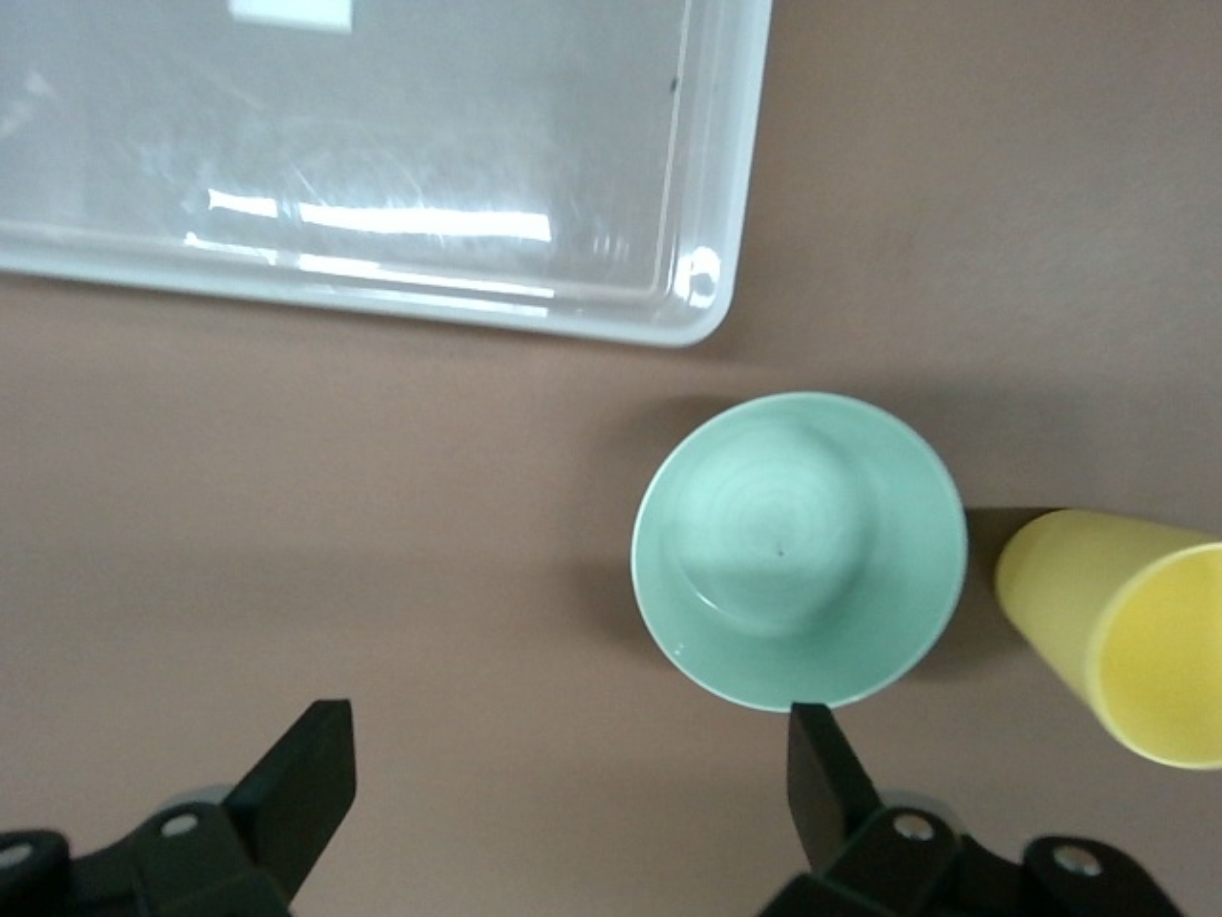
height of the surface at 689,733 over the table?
0.000 metres
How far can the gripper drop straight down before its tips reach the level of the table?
0.147 metres
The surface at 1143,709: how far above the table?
0.056 metres
